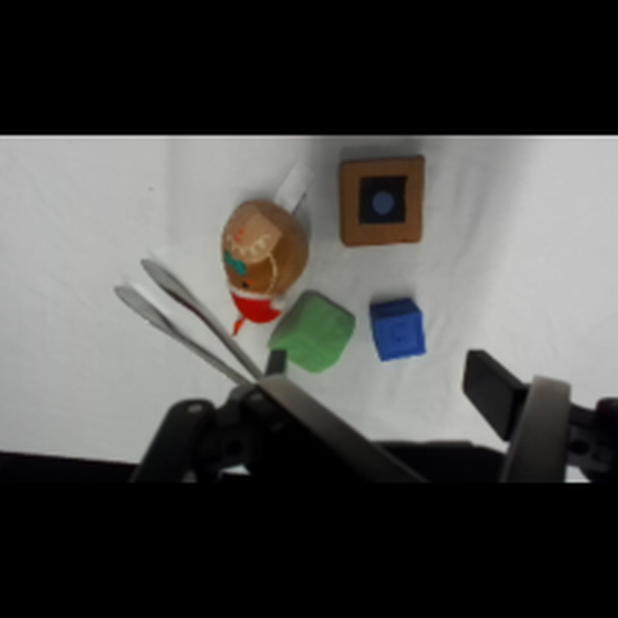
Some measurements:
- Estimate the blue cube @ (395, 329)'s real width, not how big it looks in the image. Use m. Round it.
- Approx. 0.06 meters.
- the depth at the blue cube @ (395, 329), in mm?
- Approx. 399 millimeters.
